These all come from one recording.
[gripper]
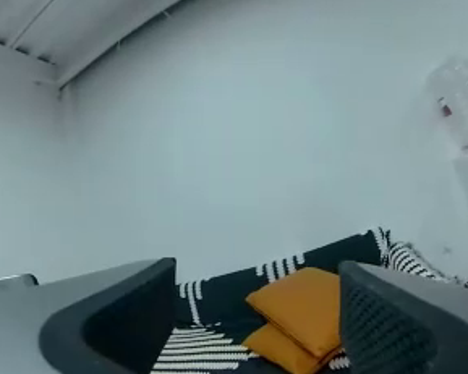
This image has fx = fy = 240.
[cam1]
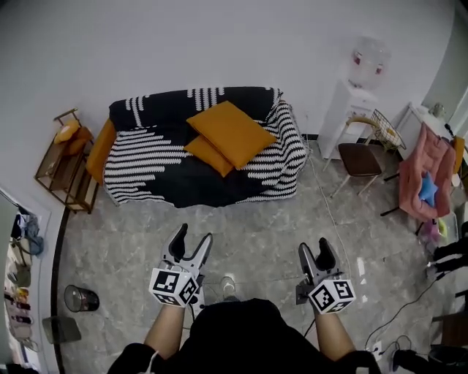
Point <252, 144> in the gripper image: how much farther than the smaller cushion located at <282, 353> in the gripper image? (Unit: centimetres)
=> around 68 centimetres
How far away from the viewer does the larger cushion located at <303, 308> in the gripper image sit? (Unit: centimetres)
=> around 88 centimetres
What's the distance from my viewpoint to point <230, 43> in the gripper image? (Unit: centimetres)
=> around 154 centimetres
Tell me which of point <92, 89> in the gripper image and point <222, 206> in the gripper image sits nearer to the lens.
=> point <222, 206> in the gripper image
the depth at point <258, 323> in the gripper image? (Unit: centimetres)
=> around 132 centimetres
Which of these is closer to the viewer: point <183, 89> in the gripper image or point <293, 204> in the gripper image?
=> point <293, 204> in the gripper image
